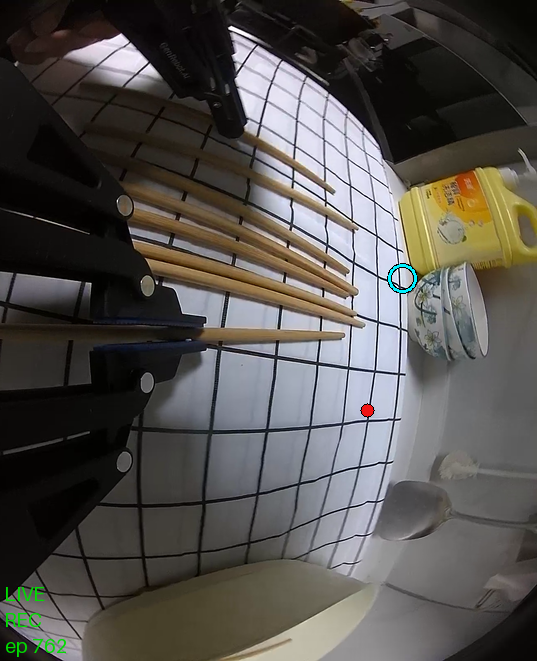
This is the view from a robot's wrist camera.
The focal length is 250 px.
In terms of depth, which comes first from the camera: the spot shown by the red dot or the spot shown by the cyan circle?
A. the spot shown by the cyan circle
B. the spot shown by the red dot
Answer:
B
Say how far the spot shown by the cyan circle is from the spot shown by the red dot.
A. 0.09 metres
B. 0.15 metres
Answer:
B
